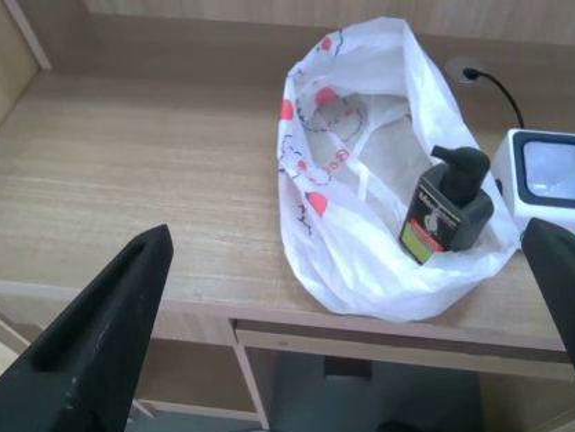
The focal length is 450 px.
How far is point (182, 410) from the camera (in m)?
1.014
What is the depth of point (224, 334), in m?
0.530
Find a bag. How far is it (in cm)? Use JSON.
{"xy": [368, 112], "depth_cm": 55.9}
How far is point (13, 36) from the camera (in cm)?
55.3
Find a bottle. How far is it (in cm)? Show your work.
Location: (451, 206)
Opposite edges: (414, 191), (486, 223)
Span in the image = sqrt((486 - 414)^2 + (223 - 191)^2) = 79 px
Actual span: about 6.6 cm
Distance from the camera = focal length * actual span / span in the image = 450 * 6.6 / 79 = 37.6 cm
